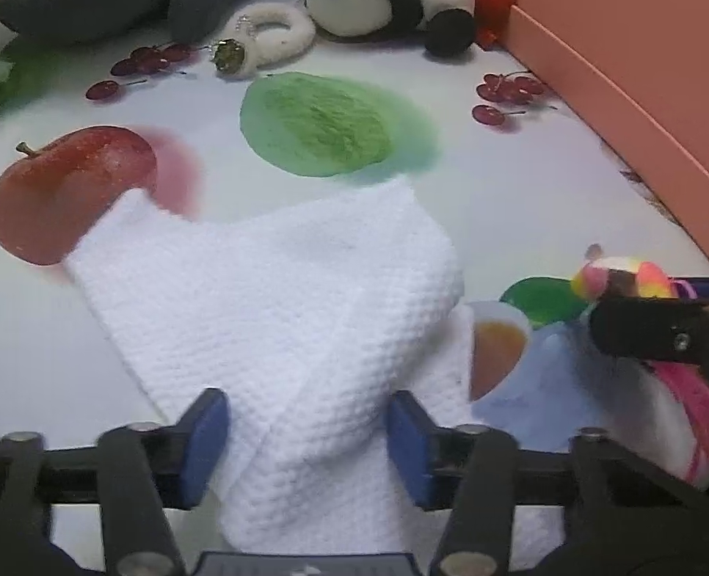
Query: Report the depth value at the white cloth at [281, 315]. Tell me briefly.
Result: About 170mm from the camera.
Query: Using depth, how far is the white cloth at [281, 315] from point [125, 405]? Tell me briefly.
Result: Roughly 60mm.
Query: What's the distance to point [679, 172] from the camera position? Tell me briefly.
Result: 229mm from the camera.
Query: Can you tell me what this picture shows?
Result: A crumpled white textured cloth lies in front of a dark gripper on a pale surface printed with fruit and leaves, with some toy-like items around the edges.
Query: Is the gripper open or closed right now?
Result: The gripper is open.
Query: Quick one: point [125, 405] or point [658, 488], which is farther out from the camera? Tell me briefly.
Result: That's point [125, 405].
